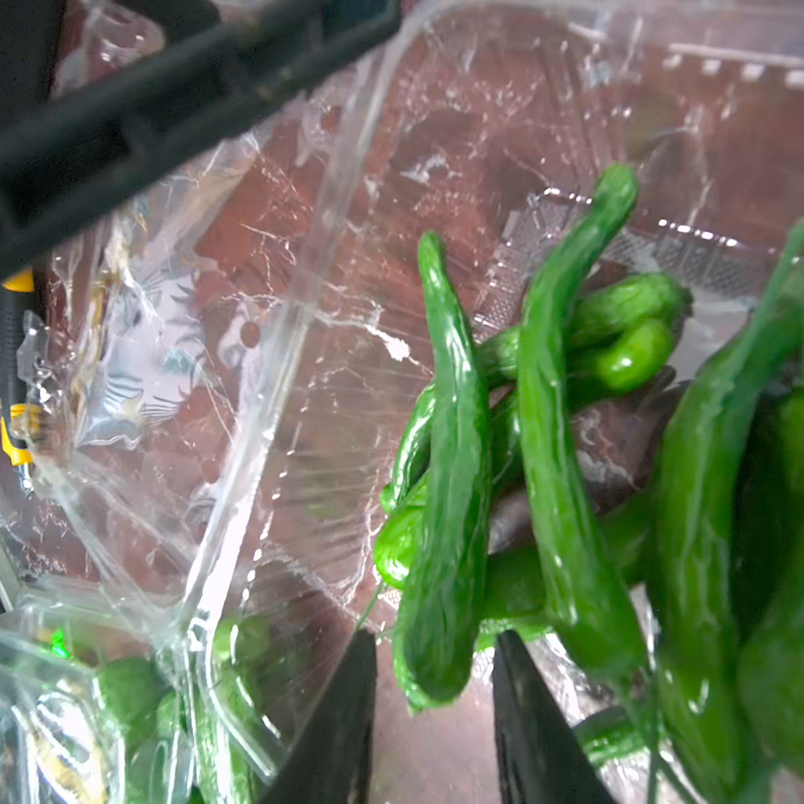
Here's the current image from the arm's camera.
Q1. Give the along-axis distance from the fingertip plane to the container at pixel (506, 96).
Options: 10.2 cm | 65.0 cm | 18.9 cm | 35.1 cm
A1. 10.2 cm

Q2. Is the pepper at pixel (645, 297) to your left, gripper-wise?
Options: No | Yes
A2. No

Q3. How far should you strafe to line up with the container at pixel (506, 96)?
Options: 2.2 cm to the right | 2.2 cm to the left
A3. 2.2 cm to the right

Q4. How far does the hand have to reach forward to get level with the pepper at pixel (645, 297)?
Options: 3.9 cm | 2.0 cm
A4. 3.9 cm

